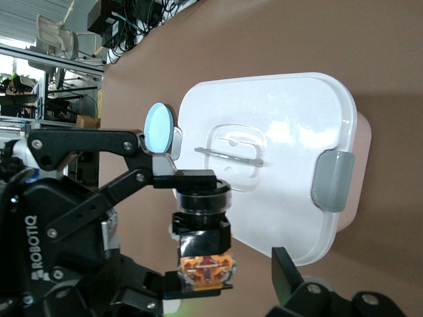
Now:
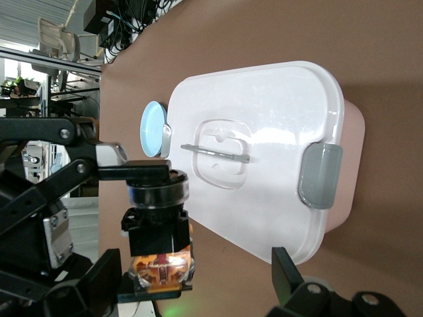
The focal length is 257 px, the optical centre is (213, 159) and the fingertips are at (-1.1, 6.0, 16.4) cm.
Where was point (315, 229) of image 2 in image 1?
[327, 231]
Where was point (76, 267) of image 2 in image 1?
[123, 267]
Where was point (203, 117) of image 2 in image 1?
[216, 122]
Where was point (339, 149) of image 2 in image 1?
[352, 156]
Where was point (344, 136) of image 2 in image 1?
[355, 144]
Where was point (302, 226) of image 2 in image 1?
[314, 228]
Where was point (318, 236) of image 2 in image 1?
[329, 237]
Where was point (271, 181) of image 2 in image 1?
[285, 185]
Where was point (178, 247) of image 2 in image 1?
[222, 250]
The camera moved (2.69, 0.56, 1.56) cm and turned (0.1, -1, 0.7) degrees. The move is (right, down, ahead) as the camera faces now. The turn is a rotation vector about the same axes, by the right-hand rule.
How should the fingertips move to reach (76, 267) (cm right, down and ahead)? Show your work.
In image 1: (123, 267)
Lens distortion: small
Without the rotation = (123, 267) rotated by (-0.1, 1, -0.7) degrees = (129, 268)
Disparity in x = 129 - 76 = 53 px
Pixels from centre = 129 - 213 = -84 px
Depth = (focal length * move right - pixels from centre * move ahead) / disparity = (257 * 2.69 - (-84) * 1.56) / 53 = (691.33 - (-131.04)) / 53 = 822.37 / 53 = 15.5 cm
Right of the camera = (x - centre x) * depth / focal length = (76 - 213) * 15.5 / 257 = -8.3 cm
Down from the camera = (y - centre y) * depth / focal length = (267 - 159) * 15.5 / 257 = 6.5 cm
Offset = (right, down, depth) - fingertips = (-8.3, 6.5, 15.5) - (-1.1, 6.0, 16.4) = (-7.2, 0.5, -0.9) cm
Is that point where the fingertips would close? no
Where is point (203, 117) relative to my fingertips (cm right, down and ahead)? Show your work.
In image 1: (216, 122)
Lens distortion: small
Without the rotation = (216, 122) rotated by (-0.1, 1, -0.7) degrees = (220, 122)
Disparity in x = 220 - 203 = 17 px
Pixels from centre = 220 - 213 = 7 px
Depth = (focal length * move right - pixels from centre * move ahead) / disparity = (257 * 2.69 - 7 * 1.56) / 17 = (691.33 - 10.92) / 17 = 680.41 / 17 = 40.0 cm
Right of the camera: about -1.4 cm
Down from the camera: about -6.5 cm
Offset = (right, down, depth) - fingertips = (-1.4, -6.5, 40.0) - (-1.1, 6.0, 16.4) = (-0.3, -12.5, 23.6) cm
Is that point where the fingertips would close? no
